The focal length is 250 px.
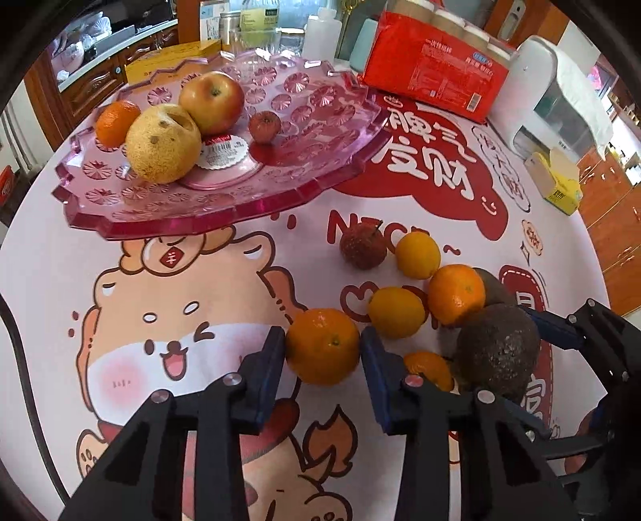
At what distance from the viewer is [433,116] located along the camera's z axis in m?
0.32

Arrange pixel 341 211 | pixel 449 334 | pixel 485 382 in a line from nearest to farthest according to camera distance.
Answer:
1. pixel 485 382
2. pixel 449 334
3. pixel 341 211

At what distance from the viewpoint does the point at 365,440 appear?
0.13m

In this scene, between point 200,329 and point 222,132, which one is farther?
point 222,132

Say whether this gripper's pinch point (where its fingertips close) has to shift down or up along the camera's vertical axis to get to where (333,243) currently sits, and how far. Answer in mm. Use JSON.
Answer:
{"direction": "up", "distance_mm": 55}

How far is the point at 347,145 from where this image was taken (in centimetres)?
15.6

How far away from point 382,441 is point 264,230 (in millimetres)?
167

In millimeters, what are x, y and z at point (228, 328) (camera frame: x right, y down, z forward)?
(-55, 35, 142)

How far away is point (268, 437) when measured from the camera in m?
0.12

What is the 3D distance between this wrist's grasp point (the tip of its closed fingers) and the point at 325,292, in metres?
0.04

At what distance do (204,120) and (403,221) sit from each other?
199mm

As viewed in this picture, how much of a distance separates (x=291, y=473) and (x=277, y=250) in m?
0.15

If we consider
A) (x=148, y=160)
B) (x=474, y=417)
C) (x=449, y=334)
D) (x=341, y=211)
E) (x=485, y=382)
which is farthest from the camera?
(x=341, y=211)

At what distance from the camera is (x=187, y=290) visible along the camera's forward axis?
147 mm

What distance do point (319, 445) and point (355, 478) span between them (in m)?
0.04

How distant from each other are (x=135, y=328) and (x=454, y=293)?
0.21m

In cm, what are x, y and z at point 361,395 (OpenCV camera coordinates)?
(2.6, 7.7, 13.8)

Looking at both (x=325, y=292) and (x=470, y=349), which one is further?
(x=325, y=292)

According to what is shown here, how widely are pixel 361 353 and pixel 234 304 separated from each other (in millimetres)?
84

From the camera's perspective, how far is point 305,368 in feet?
0.36

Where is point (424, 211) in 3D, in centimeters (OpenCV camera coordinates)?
(9.9, -5.7, 21.2)

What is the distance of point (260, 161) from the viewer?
0.658 feet

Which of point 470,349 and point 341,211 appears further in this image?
point 341,211

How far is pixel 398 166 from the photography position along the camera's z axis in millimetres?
234

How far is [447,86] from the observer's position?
0.29 meters

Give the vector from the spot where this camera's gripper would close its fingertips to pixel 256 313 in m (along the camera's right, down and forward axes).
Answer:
(-0.039, -0.009, 0.019)

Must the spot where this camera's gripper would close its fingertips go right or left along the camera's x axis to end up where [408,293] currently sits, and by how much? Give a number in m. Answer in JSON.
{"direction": "right", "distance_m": 0.055}
